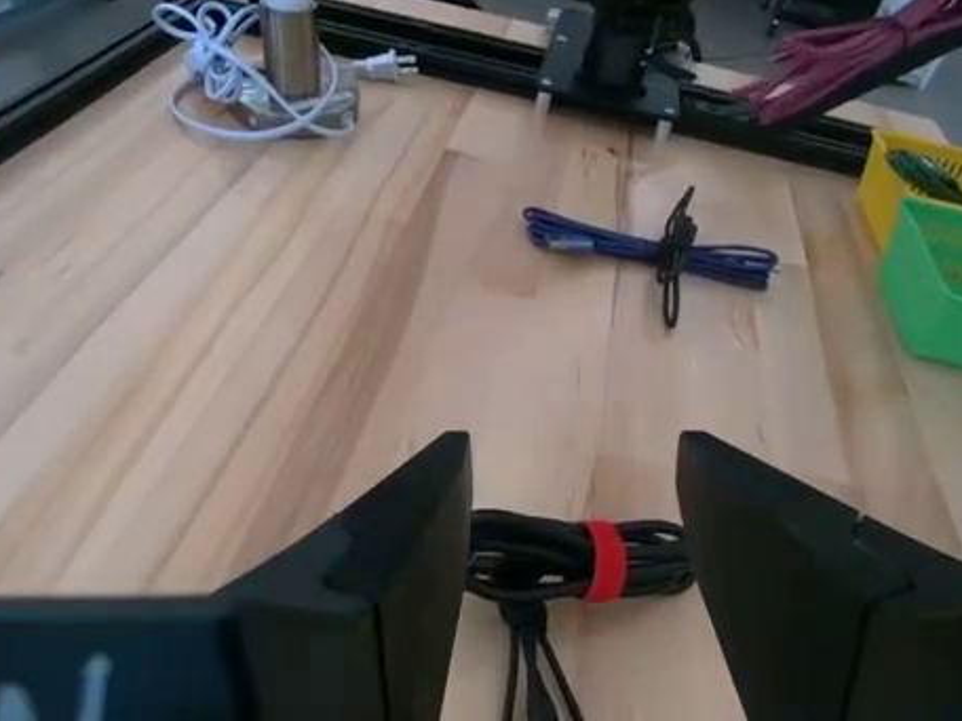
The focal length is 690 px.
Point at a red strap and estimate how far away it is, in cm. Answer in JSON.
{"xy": [608, 544], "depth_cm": 26.0}
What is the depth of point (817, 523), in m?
0.073
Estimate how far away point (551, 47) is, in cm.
62.3
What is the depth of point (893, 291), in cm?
46.1
